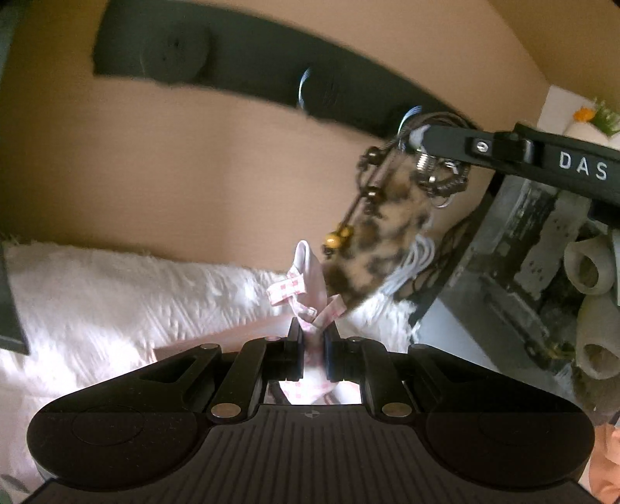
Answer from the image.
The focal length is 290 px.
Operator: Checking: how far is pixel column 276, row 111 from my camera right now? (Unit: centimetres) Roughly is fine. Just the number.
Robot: 27
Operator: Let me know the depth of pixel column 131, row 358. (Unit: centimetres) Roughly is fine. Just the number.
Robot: 25
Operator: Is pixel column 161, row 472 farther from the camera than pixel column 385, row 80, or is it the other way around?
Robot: pixel column 385, row 80
